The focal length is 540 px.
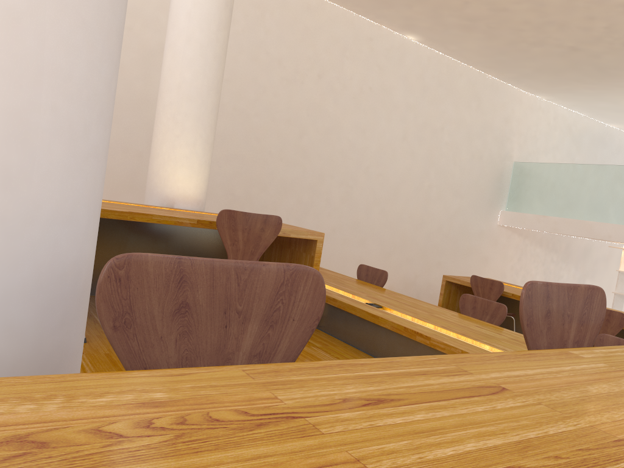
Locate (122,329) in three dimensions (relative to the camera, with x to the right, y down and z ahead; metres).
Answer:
(-0.27, 0.14, 0.77)

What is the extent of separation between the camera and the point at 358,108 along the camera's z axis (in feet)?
21.5

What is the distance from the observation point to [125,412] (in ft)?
1.51

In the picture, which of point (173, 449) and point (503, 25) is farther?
point (503, 25)

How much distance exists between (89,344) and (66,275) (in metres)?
1.75

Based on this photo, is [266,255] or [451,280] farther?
[451,280]

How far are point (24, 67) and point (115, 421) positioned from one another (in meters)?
0.57

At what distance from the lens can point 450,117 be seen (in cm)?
745

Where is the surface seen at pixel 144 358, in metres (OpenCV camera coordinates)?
(-0.24, 0.18, 0.79)

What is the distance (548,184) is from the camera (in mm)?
7801

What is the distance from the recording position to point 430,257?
7605 millimetres

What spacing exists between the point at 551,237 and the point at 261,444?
963cm

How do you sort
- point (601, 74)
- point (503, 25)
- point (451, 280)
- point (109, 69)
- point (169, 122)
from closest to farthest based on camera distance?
point (109, 69) < point (169, 122) < point (451, 280) < point (503, 25) < point (601, 74)

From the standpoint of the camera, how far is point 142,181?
5255 millimetres

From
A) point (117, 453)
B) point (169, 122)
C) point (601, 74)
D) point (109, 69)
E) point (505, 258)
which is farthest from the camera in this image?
point (505, 258)

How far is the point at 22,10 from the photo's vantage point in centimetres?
75

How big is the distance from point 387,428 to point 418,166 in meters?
6.95

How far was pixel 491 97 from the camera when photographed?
309 inches

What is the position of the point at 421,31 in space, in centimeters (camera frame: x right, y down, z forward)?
(134, -246, 657)

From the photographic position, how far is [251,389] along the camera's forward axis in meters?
0.56

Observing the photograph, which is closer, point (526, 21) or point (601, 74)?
point (526, 21)

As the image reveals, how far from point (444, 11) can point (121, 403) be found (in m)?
6.25

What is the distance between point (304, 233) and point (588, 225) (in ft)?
17.4
